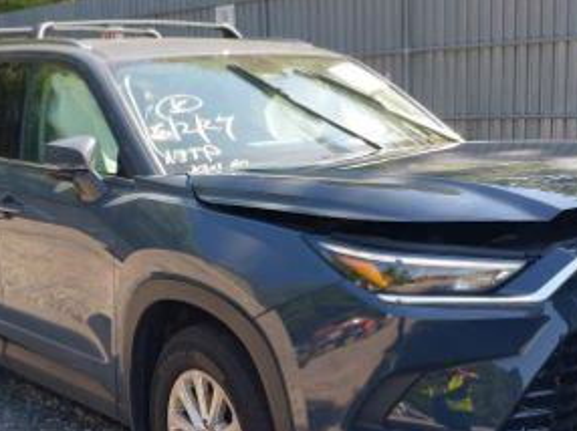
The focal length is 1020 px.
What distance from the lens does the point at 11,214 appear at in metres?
4.71

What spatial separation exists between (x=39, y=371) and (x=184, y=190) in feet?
4.71

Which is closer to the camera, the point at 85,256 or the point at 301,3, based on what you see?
the point at 85,256

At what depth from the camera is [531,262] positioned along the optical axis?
121 inches

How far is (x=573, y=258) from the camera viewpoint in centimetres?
310

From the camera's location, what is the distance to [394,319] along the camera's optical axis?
2968 mm

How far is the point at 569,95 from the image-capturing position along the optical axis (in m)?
10.4

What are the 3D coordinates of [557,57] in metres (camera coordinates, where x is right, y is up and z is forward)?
(2.61, 1.52, 10.53)

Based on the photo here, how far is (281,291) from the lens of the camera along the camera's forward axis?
3215 millimetres

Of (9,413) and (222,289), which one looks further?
(9,413)

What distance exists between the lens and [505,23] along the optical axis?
10.9 m

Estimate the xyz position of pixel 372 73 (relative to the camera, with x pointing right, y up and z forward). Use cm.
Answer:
(41, 71, 532)

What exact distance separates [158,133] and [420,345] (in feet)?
5.40

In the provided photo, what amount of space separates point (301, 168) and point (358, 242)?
833 mm

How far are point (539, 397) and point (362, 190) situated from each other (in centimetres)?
83

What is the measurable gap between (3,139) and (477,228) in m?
2.72

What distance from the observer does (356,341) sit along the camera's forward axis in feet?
9.96

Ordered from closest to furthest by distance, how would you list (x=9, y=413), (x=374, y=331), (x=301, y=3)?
(x=374, y=331), (x=9, y=413), (x=301, y=3)

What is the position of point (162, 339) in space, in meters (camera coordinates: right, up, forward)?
(-0.49, -0.48, 3.96)

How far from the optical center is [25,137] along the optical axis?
4.81 metres

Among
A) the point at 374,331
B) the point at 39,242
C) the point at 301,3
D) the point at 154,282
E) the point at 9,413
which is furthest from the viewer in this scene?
the point at 301,3

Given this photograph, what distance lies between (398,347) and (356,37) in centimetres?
965
